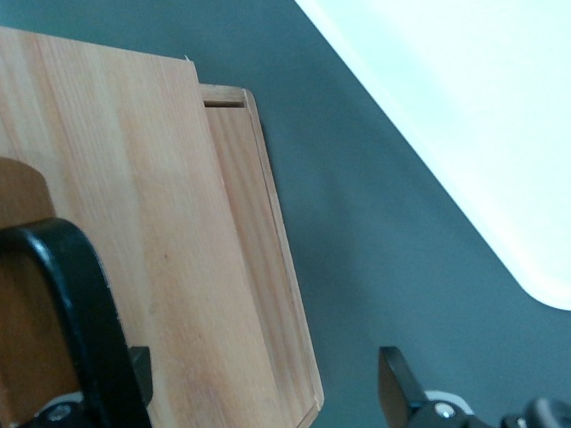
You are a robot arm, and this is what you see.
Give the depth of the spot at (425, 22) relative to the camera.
Close to 284 mm.

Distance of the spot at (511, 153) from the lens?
Looks like 273 mm.

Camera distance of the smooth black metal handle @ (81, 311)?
Estimated at 102 mm.

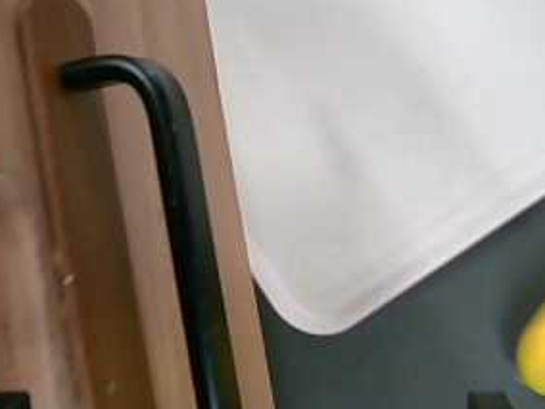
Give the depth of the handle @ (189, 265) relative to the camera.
Close to 175 mm.

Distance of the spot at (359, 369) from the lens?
Looks like 452 mm.

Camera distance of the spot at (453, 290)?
Estimated at 424 mm.

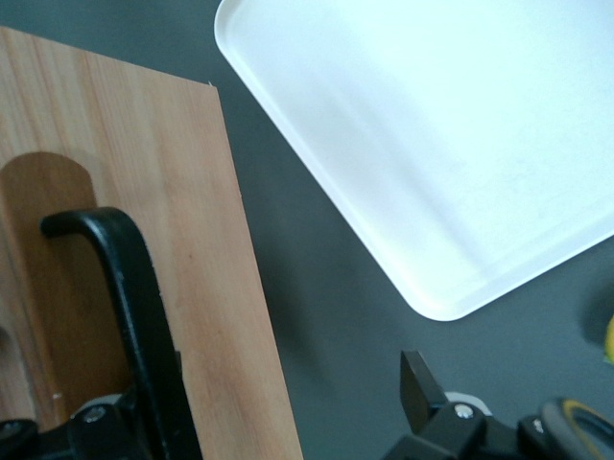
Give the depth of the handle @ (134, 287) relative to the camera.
Close to 113 mm.

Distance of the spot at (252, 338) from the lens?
Looks like 211 mm.

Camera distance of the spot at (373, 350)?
Estimated at 373 mm.

